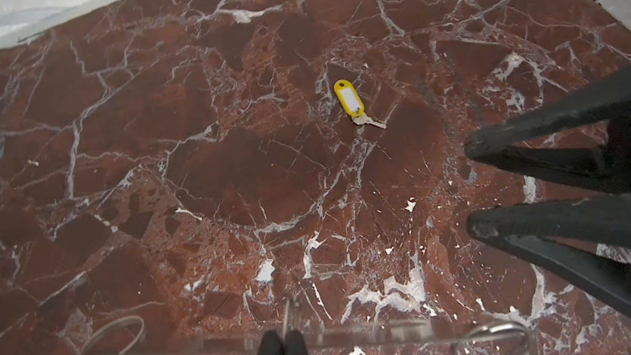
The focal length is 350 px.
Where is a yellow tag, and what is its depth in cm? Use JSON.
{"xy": [350, 99], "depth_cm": 40.2}
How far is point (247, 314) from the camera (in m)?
0.311
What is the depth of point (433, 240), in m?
0.345
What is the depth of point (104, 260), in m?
0.324
